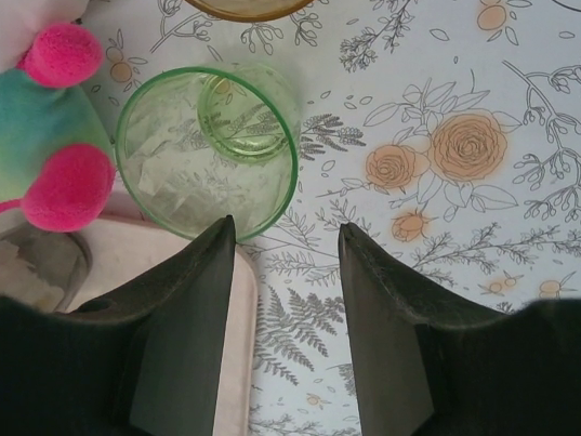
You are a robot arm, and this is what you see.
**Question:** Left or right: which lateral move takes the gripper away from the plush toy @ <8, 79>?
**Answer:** Right.

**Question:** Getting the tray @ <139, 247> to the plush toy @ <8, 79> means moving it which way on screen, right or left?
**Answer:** Left.

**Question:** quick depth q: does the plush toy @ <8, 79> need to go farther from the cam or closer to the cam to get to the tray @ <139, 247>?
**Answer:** Farther.

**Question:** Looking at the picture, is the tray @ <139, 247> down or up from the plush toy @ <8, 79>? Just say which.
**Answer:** Down.

